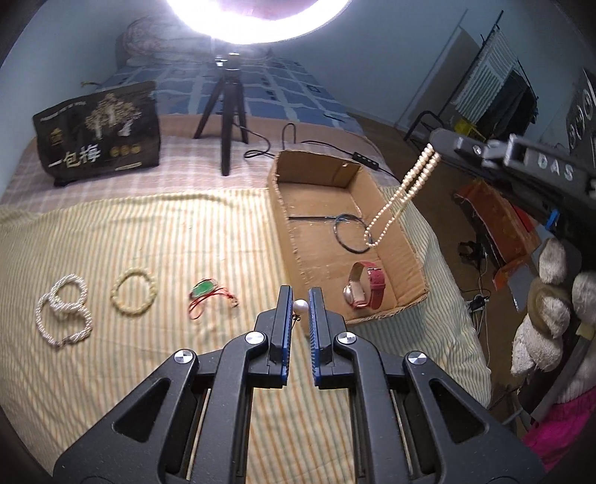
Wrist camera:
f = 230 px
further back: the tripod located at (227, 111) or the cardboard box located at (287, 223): The tripod
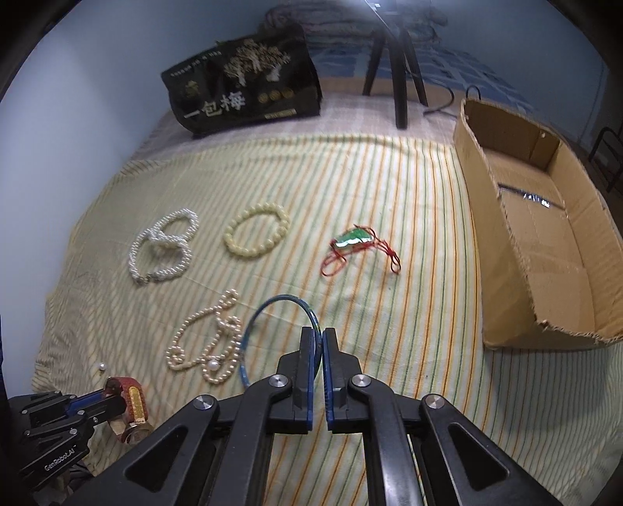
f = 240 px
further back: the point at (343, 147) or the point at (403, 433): The point at (343, 147)
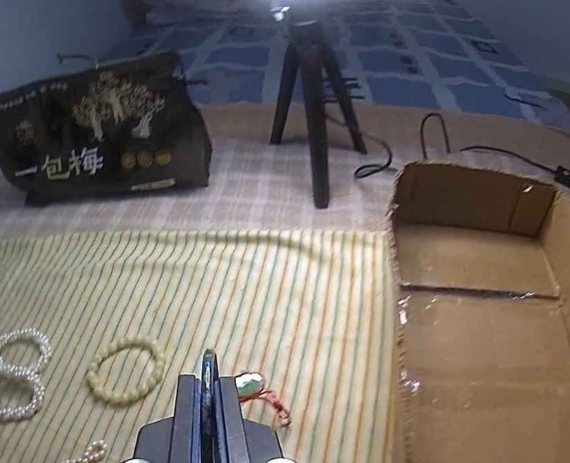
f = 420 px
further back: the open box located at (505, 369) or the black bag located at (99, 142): The black bag
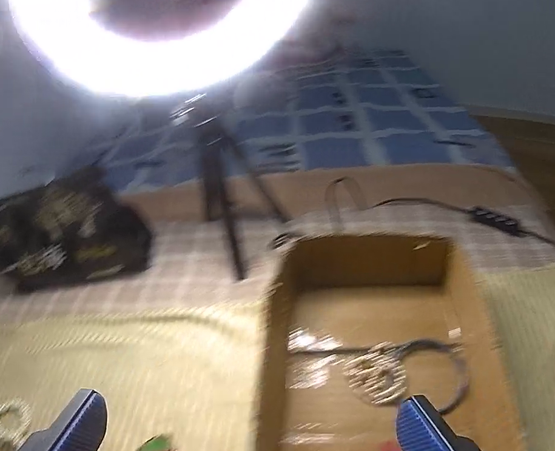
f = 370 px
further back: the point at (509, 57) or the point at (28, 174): The point at (509, 57)
